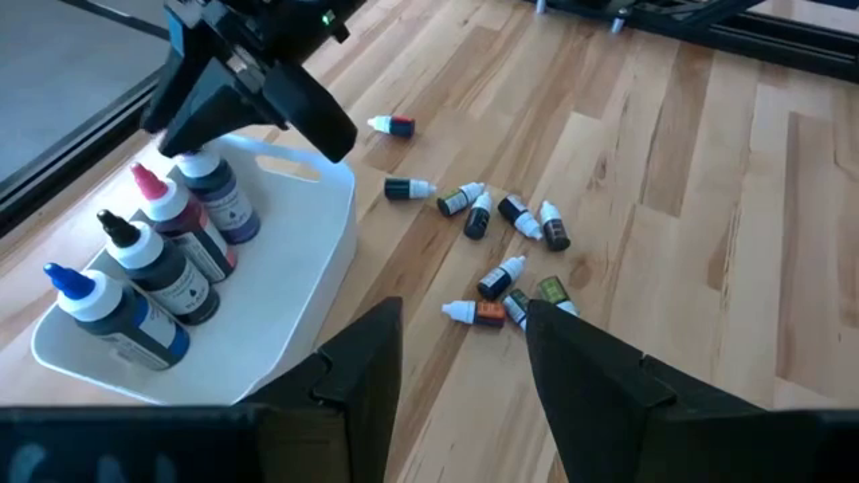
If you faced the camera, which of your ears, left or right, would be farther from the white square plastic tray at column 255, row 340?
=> Left.
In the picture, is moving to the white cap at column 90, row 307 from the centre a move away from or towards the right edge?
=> Away from.
